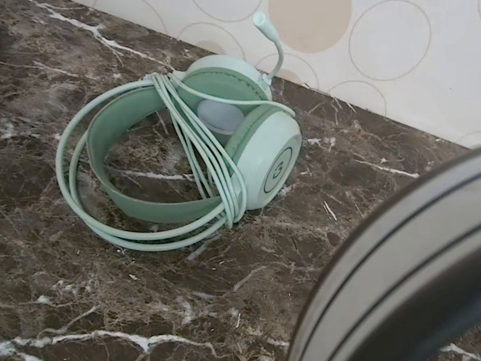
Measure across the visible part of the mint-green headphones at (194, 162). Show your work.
Physical size ~ 17.1 cm
Endpoints: (149, 74), (228, 227)
Apparent size = sqrt((228 - 149)**2 + (227 - 74)**2) = 172 px
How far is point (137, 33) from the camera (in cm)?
46.9
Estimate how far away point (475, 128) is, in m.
0.553
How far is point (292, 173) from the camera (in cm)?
43.9
